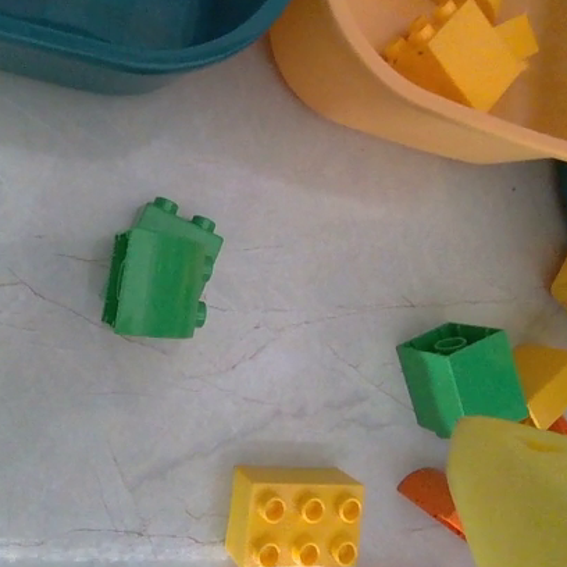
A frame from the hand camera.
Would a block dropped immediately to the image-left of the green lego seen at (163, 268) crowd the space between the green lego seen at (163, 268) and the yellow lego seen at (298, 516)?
no
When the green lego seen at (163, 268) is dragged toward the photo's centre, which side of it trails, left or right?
left
